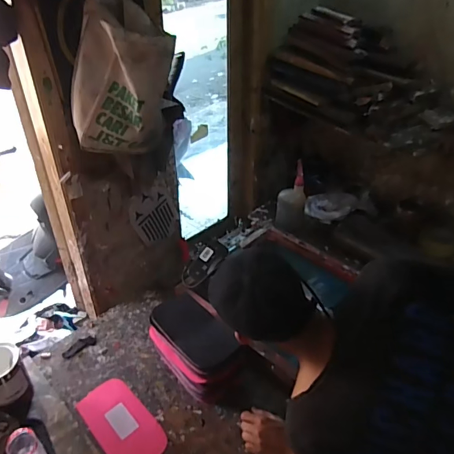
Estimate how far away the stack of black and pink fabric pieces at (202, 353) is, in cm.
107.3
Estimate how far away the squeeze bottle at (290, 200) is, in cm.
152.3
